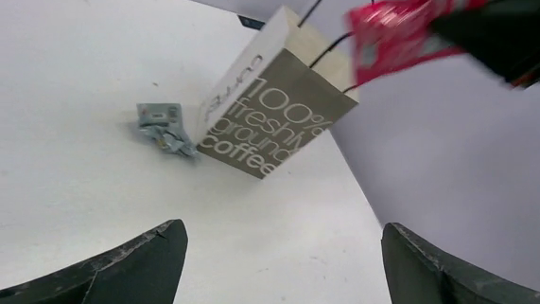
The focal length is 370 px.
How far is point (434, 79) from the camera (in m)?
0.737
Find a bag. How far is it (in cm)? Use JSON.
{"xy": [275, 114], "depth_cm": 50.3}
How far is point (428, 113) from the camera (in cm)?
75.4
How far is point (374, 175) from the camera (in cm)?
85.1
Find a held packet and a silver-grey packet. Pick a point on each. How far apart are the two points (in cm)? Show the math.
Held packet: pixel (407, 28), depth: about 29.2 cm
Silver-grey packet: pixel (163, 127), depth: about 50.7 cm
Offset in the image plane: about 27.3 cm
Depth offset = 50.7 - 29.2 = 21.5 cm
Straight-line distance = sqrt(offset in the image plane^2 + depth offset^2) = sqrt(27.3^2 + 21.5^2) = 34.7 cm
